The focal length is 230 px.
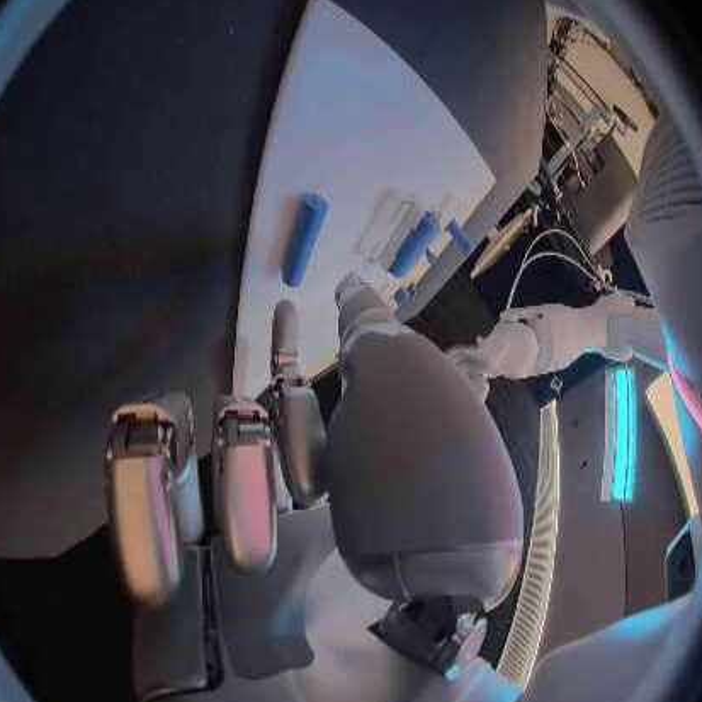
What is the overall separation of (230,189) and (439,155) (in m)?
0.171

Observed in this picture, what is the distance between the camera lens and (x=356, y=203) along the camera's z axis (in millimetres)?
150

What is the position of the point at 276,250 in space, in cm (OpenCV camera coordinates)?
(-4.4, -5.0, 13.0)

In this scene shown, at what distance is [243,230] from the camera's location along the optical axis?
107 mm

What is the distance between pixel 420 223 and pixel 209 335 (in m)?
0.188

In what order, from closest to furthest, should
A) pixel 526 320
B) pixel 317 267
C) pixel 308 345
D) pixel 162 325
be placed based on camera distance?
1. pixel 162 325
2. pixel 317 267
3. pixel 308 345
4. pixel 526 320

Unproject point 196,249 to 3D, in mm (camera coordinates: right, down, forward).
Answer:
(-74, -42, 92)

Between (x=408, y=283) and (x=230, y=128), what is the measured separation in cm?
35.1

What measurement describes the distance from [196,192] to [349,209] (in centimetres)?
10.2

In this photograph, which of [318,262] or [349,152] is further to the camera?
[318,262]

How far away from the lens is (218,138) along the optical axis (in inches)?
2.56

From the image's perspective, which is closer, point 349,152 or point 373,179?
point 349,152

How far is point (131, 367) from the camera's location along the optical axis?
9.8 centimetres

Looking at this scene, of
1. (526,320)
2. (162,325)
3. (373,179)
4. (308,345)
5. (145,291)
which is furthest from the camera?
(526,320)

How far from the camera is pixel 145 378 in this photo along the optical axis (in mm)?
112

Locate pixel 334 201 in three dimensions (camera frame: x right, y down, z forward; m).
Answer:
(-0.009, -0.076, 0.134)

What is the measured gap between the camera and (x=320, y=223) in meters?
0.116

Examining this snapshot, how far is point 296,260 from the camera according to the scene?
0.129m

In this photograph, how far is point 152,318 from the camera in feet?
0.305

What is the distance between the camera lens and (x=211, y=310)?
12.7cm

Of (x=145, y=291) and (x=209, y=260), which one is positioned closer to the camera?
(x=145, y=291)

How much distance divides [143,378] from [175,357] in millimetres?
26
